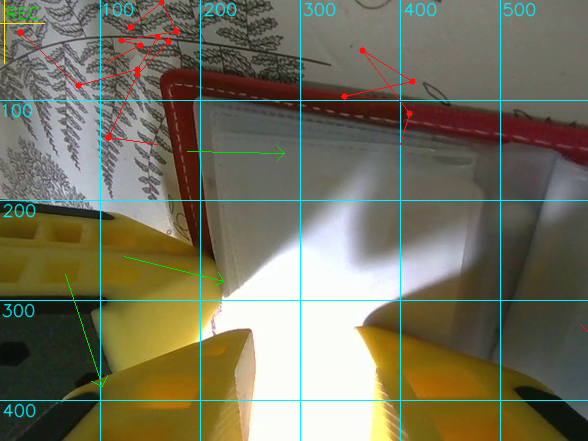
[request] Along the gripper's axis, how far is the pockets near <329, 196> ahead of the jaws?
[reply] 0.005 metres
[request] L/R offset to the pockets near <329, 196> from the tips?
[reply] 0.005 metres right
